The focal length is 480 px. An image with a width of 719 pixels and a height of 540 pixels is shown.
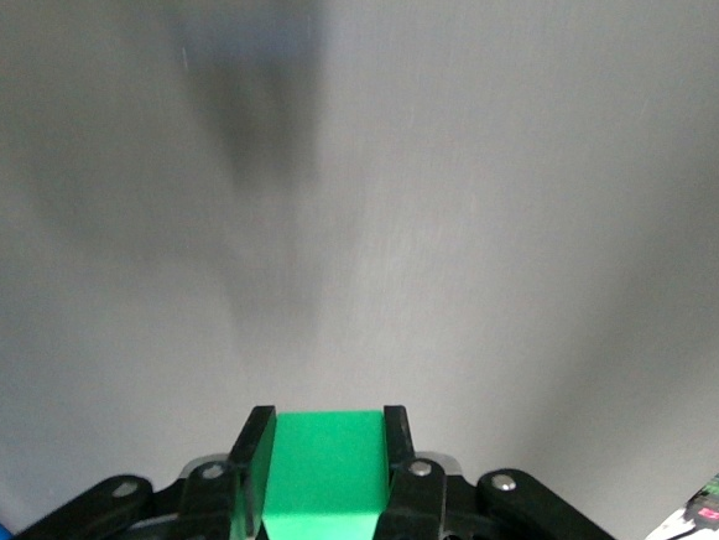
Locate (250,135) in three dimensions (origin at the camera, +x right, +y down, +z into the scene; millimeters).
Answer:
(-43, -54, 191)

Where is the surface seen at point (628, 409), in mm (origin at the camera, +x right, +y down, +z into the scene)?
(195, 101, 345)

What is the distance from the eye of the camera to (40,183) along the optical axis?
7.75 inches

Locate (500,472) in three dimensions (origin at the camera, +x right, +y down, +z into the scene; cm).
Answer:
(3.4, 4.8, 11.3)

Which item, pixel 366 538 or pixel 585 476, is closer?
pixel 366 538

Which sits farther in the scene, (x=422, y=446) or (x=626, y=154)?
(x=422, y=446)

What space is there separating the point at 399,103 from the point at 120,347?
19.6 centimetres

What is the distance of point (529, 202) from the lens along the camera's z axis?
223 mm

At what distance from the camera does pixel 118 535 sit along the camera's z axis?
0.10 meters

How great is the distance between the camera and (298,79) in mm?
179

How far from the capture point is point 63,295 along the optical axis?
23.5cm

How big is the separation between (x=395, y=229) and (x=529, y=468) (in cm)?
27.3

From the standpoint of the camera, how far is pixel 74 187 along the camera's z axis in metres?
0.20

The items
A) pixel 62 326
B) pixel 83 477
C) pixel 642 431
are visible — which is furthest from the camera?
pixel 642 431

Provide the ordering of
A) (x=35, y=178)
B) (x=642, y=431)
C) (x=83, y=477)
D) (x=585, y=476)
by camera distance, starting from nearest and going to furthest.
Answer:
(x=35, y=178), (x=83, y=477), (x=642, y=431), (x=585, y=476)

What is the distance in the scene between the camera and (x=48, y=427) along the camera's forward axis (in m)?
0.30

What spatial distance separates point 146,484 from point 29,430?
0.25 metres

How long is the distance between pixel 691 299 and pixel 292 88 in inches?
9.90

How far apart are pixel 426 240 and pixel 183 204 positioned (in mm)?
112

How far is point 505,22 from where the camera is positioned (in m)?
0.17

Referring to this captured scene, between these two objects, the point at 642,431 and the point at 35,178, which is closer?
the point at 35,178

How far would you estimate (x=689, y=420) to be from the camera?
0.36 m

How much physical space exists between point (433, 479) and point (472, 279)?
5.96 inches
